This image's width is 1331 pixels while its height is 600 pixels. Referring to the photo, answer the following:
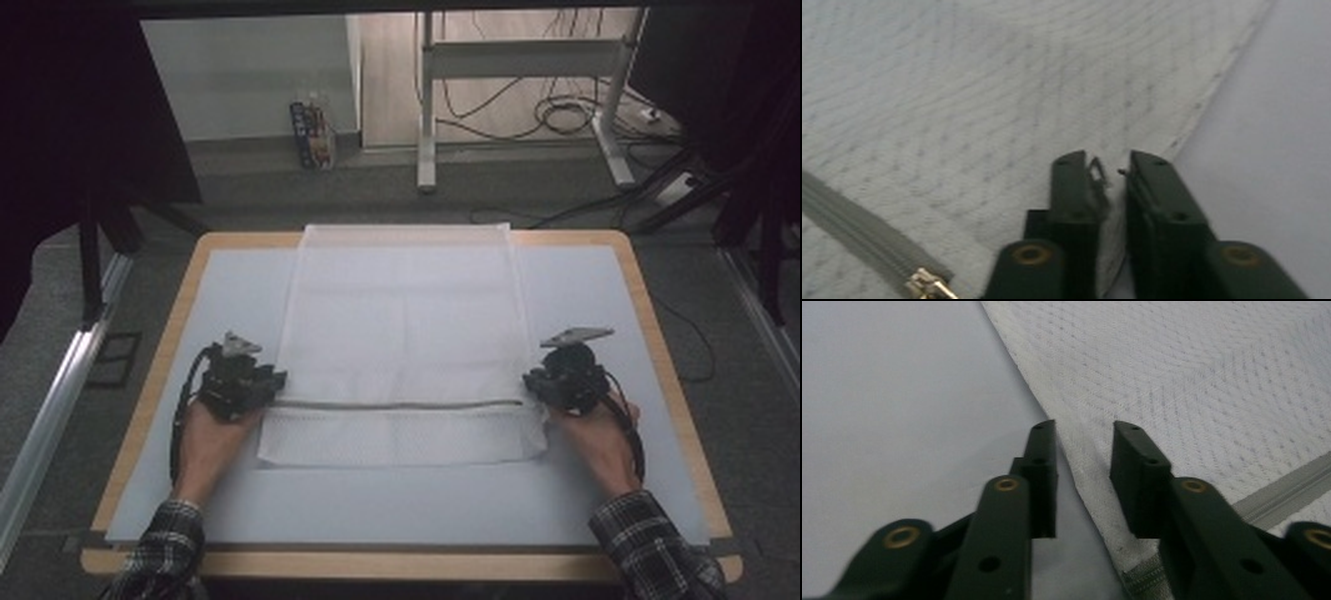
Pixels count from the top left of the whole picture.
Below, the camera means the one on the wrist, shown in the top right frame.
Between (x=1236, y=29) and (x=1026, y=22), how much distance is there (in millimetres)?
68

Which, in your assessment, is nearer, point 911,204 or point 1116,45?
point 911,204

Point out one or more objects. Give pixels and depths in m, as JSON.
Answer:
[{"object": "hem", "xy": [1108, 170], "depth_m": 0.101}]

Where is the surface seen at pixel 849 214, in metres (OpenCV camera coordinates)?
(-0.050, 0.015, 0.098)

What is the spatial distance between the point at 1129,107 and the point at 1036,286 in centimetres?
6.4

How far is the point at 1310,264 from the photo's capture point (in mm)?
104

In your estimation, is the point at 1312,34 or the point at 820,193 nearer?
the point at 820,193

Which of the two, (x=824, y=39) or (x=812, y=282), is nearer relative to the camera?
(x=812, y=282)

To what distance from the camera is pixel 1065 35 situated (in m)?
0.135

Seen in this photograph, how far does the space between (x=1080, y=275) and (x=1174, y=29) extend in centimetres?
8.6

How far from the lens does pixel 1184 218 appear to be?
73 mm

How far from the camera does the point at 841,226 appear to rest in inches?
3.80

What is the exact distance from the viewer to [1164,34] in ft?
0.424

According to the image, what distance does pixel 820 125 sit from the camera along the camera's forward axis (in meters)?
0.117

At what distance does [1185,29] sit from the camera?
0.426ft

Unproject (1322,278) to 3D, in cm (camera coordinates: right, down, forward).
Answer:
(6.4, 3.2, 10.3)

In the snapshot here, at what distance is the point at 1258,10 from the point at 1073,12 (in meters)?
0.061

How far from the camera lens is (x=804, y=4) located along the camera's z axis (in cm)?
15.1
